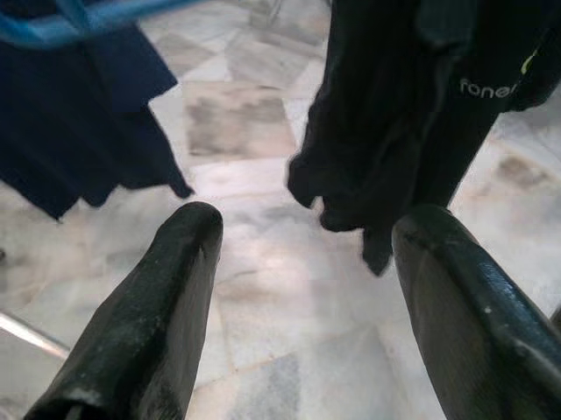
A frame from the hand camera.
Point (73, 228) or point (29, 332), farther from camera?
I think point (73, 228).
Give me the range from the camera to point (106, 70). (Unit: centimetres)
Approximately 42.0 cm.
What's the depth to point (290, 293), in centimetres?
It's roughly 79.5 cm from the lens.
